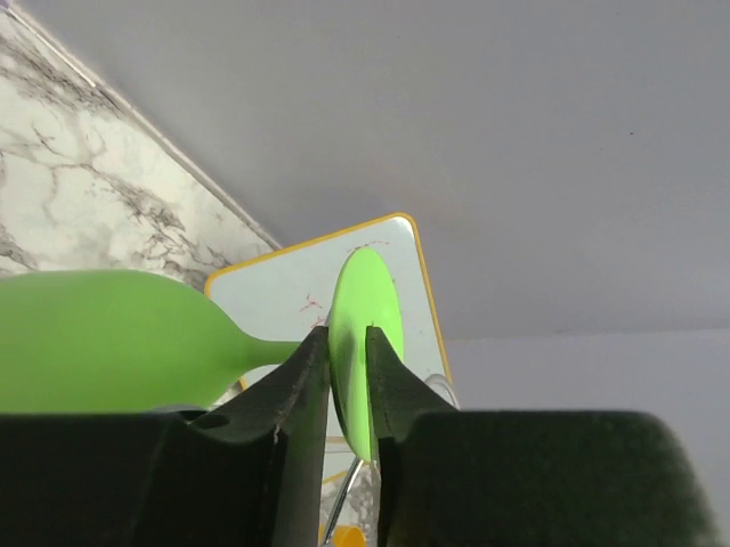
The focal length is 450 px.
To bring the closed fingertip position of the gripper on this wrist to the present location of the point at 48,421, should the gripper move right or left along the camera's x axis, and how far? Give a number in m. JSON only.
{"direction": "left", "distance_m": 0.018}

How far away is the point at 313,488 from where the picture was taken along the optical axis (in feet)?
0.319

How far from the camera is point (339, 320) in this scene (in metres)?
0.144

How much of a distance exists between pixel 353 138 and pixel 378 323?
37.1 centimetres

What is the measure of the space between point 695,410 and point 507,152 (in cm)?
68.5

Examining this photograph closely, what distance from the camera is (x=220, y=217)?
60.4 centimetres

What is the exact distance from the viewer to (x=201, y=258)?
1.843 feet

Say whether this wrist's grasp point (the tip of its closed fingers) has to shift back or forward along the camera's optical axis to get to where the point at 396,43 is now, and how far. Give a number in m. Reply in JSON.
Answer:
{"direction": "forward", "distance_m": 0.240}

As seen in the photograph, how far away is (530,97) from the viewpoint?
1.382 feet

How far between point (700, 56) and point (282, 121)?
0.389 meters

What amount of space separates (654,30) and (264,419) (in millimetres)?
426

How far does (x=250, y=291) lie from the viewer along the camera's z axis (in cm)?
54.9

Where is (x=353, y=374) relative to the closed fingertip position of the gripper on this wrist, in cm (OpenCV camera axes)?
(0.1, 1.4, 0.3)

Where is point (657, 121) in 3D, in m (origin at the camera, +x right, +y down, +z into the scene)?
(0.276, -0.151, 0.423)

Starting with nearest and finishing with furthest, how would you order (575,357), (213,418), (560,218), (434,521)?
(434,521), (213,418), (560,218), (575,357)

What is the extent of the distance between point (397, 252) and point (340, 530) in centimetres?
34.1

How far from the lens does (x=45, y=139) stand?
1.306 ft

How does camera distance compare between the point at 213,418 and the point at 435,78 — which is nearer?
the point at 213,418

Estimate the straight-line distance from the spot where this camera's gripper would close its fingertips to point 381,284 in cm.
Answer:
4.3

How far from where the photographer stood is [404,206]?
23.91 inches

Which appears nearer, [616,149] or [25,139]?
[25,139]

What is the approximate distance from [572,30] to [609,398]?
76.8 centimetres

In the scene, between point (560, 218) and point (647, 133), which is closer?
point (647, 133)

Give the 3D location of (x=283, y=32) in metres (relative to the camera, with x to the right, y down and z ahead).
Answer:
(-0.076, -0.219, 0.393)

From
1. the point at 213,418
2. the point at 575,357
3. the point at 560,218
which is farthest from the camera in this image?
the point at 575,357

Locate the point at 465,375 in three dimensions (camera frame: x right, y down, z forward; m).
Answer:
(0.226, 0.225, 1.041)

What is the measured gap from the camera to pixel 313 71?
1.398 ft
